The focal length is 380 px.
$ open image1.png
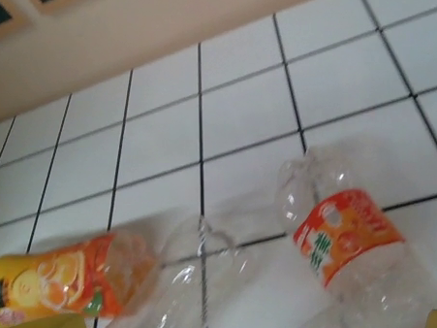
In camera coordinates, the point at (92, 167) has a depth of 44.1 cm.
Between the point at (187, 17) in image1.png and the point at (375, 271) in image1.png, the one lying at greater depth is the point at (187, 17) in image1.png.
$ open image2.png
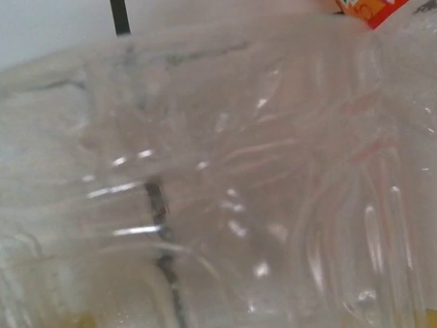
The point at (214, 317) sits 10.3 cm from the camera.
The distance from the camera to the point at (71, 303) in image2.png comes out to 10.4 cm.
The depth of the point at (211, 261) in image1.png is 30.4 cm.
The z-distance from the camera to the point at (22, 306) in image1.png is 29.2 cm.
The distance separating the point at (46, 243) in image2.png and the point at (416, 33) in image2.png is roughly 11.6 cm.
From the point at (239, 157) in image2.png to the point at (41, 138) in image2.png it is 5.3 cm.
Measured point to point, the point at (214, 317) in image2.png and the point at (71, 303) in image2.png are 3.9 cm apart.
